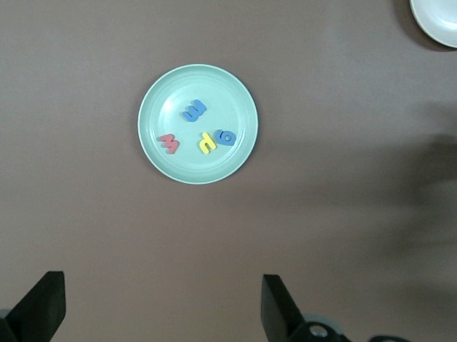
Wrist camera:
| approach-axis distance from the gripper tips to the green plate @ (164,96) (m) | 0.417 |
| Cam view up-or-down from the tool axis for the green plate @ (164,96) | up |
